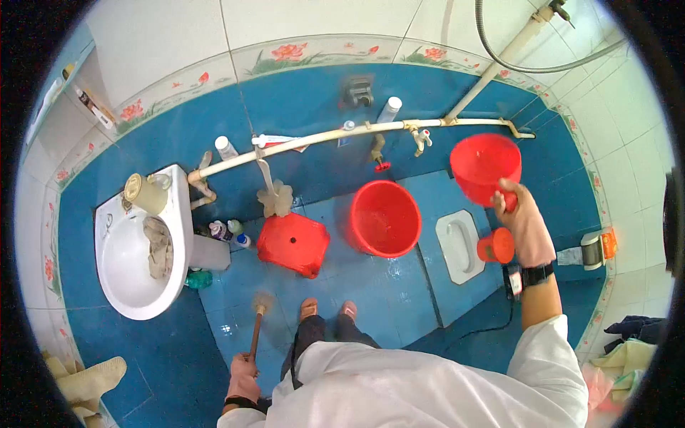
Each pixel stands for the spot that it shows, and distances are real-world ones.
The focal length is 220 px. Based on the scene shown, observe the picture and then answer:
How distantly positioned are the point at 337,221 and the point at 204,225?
77.7cm

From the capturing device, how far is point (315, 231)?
103.2cm

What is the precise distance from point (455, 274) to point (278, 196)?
1229 millimetres

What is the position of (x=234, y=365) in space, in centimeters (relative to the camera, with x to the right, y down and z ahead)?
(-28.5, 35.8, 40.8)

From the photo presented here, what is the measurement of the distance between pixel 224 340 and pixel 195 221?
0.725 m

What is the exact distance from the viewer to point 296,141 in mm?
576

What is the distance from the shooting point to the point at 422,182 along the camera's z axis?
4.615ft

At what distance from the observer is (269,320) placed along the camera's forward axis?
3.520ft

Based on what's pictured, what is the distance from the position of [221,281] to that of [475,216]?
174.4cm

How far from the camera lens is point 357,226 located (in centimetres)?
94.3

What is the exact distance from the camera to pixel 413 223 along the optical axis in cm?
99.7

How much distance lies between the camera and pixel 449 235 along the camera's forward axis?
4.701 ft

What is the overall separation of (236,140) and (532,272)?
2.325ft

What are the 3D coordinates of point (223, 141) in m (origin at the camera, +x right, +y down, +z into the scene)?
(-0.289, -0.190, 0.419)

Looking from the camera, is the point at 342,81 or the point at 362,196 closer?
the point at 342,81

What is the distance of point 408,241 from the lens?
39.19 inches

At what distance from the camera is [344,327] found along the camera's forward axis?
107.0 centimetres

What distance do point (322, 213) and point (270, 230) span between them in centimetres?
38.2

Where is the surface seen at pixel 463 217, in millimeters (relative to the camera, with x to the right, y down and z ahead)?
(847, -44, 1437)
